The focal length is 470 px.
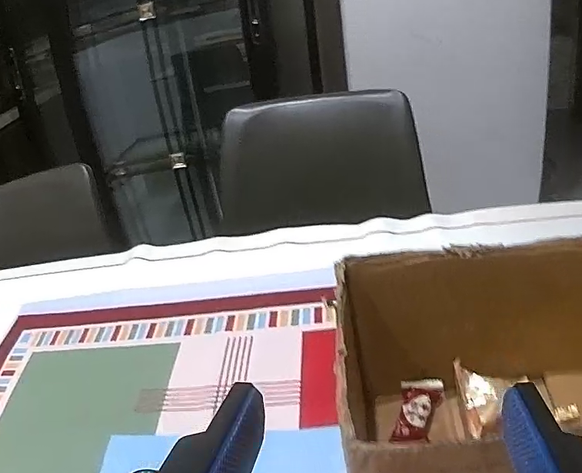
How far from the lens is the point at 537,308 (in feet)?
1.015

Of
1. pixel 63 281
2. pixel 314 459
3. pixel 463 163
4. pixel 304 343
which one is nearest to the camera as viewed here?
pixel 314 459

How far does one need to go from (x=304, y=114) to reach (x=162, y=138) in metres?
0.805

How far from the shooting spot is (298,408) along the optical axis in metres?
0.394

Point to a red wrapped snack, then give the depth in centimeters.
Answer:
(417, 413), 32.5 centimeters

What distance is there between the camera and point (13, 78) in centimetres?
143.8

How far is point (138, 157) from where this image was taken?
5.160ft

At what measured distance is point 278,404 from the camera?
401 millimetres

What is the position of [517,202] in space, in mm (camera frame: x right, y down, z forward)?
(722, -118, 1399)

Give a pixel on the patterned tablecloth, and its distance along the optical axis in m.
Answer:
[97,409], 0.431 m

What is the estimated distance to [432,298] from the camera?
1.028 feet

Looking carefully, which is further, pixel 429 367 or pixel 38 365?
pixel 38 365

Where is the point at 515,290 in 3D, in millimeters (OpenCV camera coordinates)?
(156, 37, 303)

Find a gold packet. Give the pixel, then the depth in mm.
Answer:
(477,398), 306 mm

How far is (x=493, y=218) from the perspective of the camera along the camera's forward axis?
606mm

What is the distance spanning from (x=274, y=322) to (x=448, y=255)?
0.252 meters

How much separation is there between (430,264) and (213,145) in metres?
1.314

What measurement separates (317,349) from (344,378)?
23.5cm

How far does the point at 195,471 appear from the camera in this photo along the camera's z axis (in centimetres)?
8.2

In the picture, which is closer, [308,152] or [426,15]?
[308,152]
